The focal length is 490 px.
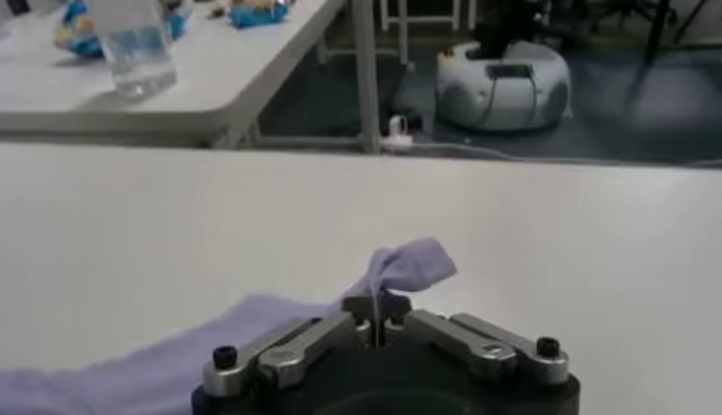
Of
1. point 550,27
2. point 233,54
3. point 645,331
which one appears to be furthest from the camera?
point 550,27

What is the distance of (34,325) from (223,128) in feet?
0.97

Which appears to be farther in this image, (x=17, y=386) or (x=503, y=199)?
(x=503, y=199)

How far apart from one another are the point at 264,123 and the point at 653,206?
7.160ft

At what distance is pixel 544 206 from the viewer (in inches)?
13.31

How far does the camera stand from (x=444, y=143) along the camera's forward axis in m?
2.08

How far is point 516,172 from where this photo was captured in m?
0.38

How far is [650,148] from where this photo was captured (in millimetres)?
1957

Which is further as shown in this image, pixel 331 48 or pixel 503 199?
pixel 331 48

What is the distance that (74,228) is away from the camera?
36.4cm

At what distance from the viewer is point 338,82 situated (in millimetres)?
2746

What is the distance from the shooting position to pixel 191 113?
0.53 metres

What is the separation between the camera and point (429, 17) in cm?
359.2

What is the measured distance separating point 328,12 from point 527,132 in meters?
1.43

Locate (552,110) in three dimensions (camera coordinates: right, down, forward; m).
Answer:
(0.792, -0.401, 2.004)

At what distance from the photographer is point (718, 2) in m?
3.32

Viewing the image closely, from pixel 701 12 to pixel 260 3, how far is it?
3602 mm

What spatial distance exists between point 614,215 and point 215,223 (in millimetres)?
276

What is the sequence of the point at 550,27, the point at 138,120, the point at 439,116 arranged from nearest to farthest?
the point at 138,120, the point at 439,116, the point at 550,27

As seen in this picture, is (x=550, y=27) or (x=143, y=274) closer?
(x=143, y=274)

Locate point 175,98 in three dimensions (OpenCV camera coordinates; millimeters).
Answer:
(-205, -121, 562)

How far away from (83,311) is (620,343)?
29.9cm

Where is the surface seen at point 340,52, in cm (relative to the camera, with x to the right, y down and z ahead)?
(-12.5, -96.5, 312.3)
